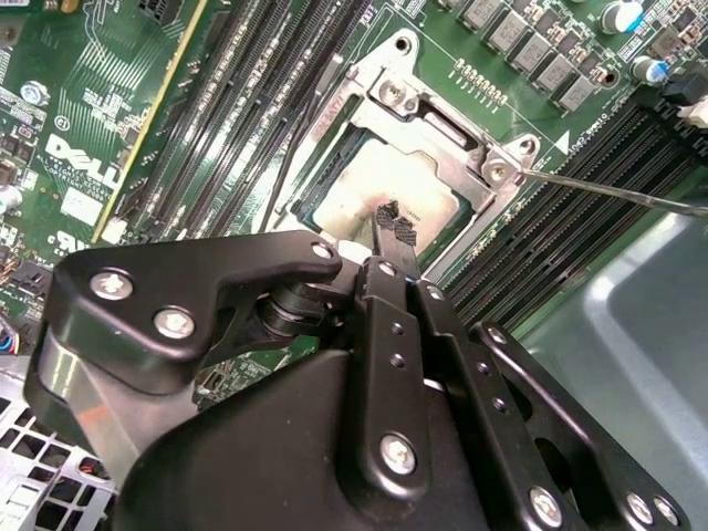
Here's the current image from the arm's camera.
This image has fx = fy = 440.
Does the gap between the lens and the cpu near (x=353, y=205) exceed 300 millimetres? no
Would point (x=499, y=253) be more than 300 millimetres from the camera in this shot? no
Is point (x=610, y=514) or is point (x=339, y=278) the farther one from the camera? point (x=339, y=278)
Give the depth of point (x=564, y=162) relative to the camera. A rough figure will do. 157 millimetres
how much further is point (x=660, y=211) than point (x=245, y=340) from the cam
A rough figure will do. 63 millimetres
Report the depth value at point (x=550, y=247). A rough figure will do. 174 millimetres
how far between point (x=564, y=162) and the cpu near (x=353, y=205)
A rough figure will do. 78 millimetres
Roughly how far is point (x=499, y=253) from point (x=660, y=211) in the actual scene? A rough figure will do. 63 millimetres
